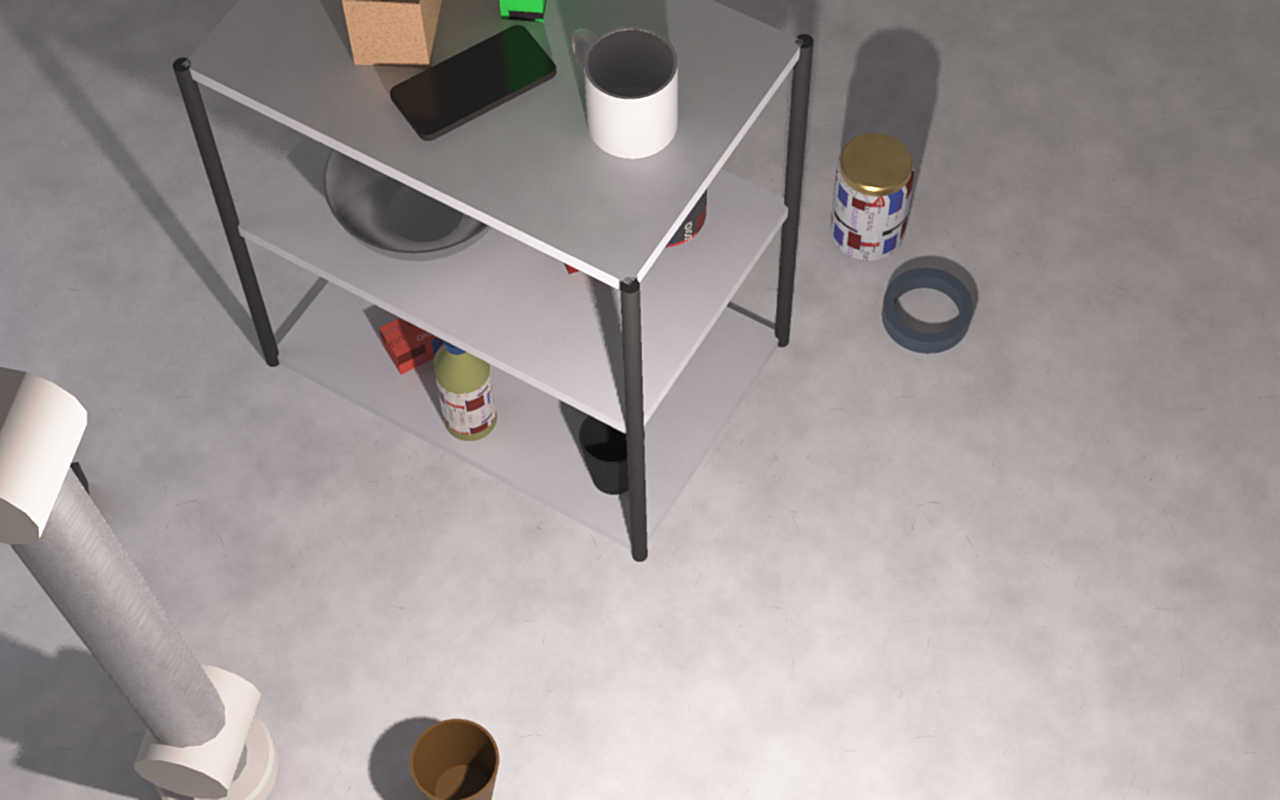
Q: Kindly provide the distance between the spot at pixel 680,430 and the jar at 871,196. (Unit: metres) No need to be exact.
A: 0.3
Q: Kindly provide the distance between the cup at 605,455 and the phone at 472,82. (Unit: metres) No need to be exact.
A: 0.5
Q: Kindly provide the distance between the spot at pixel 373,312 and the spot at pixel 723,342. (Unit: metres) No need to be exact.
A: 0.4
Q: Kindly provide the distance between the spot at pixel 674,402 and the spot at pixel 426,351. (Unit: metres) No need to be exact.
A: 0.3
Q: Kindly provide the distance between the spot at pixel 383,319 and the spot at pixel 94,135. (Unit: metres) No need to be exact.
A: 0.5
